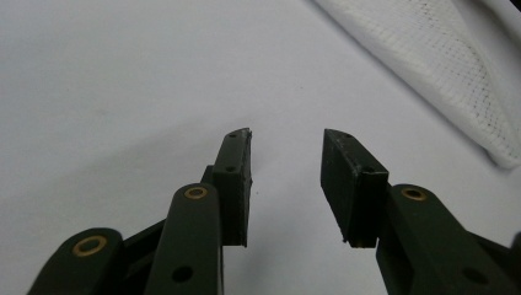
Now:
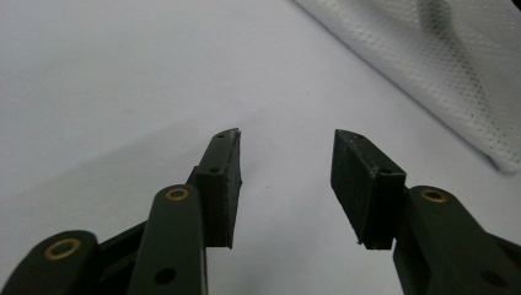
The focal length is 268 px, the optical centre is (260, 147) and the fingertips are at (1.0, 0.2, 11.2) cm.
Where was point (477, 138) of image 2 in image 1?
[477, 131]
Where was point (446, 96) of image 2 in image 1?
[449, 86]
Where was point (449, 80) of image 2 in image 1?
[455, 68]
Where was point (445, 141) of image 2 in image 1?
[444, 136]
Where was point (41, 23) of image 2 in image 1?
out of view
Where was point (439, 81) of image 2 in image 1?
[442, 70]
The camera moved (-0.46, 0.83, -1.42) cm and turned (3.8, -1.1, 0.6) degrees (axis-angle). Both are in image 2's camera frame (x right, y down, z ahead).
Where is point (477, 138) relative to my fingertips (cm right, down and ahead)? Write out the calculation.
In image 1: (477, 131)
Lens distortion: small
Corrected for the turn = (477, 131) rotated by (-3.8, 1.1, -0.6) degrees = (485, 146)
Shift in x = 485 − 477 = 8 px, too small to triangulate
Estimated depth ≈ 22.6 cm
Right of the camera ≈ 18.5 cm
Down from the camera ≈ -0.8 cm
From the fingertips = (right, down, depth) − fingertips = (18.5, -0.8, 22.6) − (1.0, 0.2, 11.2) = (17.5, -1.0, 11.4) cm
Between the fingers? no
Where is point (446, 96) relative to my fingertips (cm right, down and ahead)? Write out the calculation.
In image 1: (449, 86)
Lens distortion: small
Corrected for the turn = (449, 86) rotated by (-3.8, 1.1, -0.6) degrees = (454, 102)
Shift in x = 454 − 446 = 8 px, too small to triangulate
Estimated depth ≈ 23.4 cm
Right of the camera ≈ 16.4 cm
Down from the camera ≈ -4.5 cm
From the fingertips = (right, down, depth) − fingertips = (16.4, -4.5, 23.4) − (1.0, 0.2, 11.2) = (15.4, -4.7, 12.2) cm
Between the fingers? no
